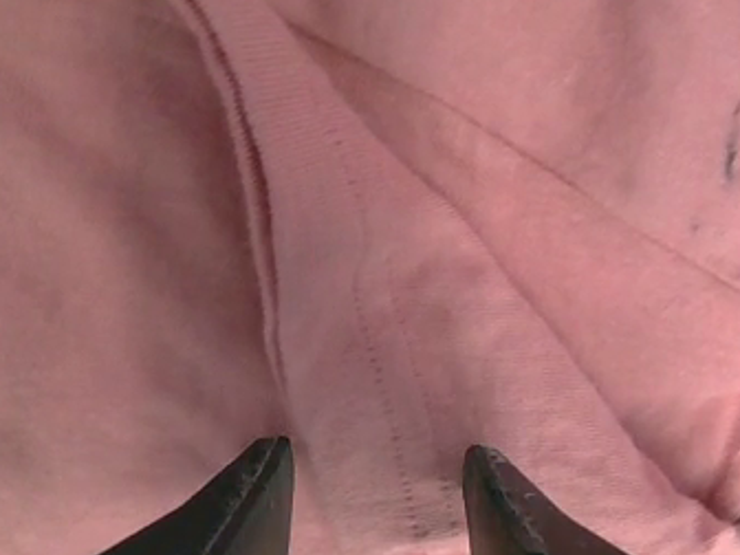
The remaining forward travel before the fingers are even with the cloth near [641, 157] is 1.6 in.
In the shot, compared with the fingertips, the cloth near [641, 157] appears higher.
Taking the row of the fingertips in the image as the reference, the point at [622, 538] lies below it.
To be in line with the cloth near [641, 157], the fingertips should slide 1.8 in to the right.
